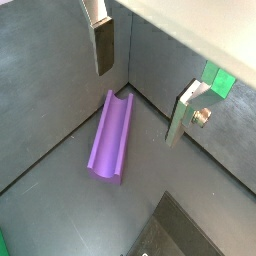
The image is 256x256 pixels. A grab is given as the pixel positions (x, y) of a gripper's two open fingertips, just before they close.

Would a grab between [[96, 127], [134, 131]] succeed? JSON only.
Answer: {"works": true}

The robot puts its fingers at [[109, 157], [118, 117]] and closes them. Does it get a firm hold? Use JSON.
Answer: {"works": false, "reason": "too_narrow"}

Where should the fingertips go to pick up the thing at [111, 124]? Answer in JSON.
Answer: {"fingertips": [[94, 132], [133, 143]]}

